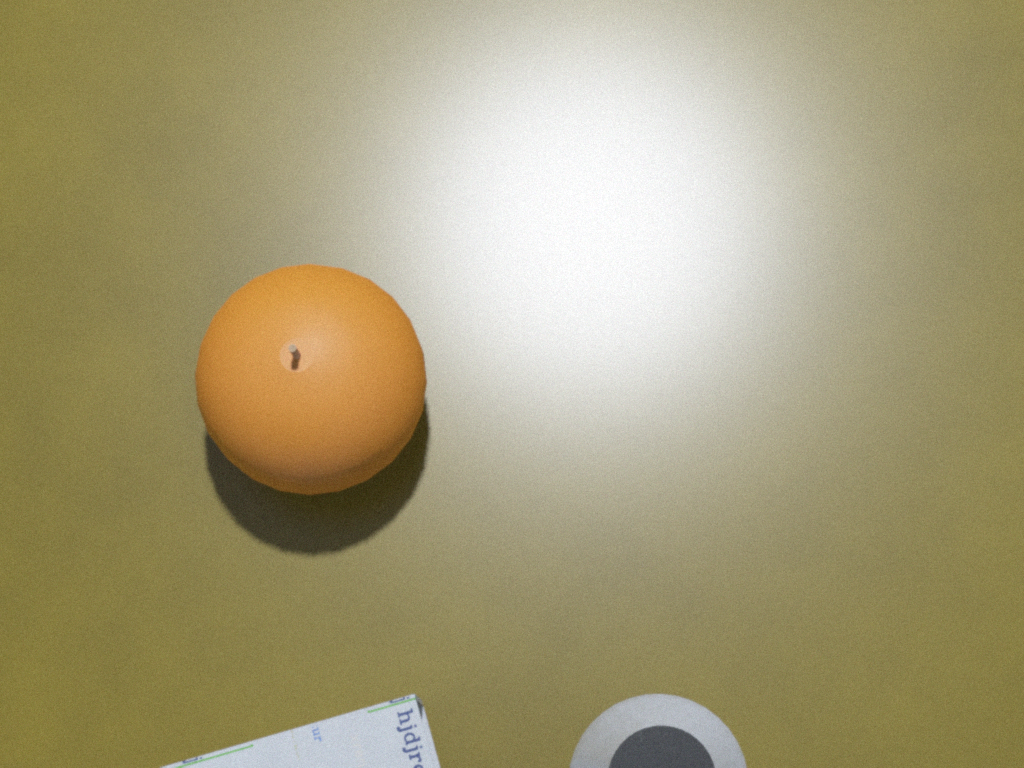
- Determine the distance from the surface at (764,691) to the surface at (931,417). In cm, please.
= 11.0
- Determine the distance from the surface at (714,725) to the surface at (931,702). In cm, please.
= 12.0
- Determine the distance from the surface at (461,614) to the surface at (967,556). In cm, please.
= 17.1
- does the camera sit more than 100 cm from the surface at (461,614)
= nope
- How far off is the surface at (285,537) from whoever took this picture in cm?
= 73.7
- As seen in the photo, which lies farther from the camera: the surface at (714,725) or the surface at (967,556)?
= surface at (967,556)
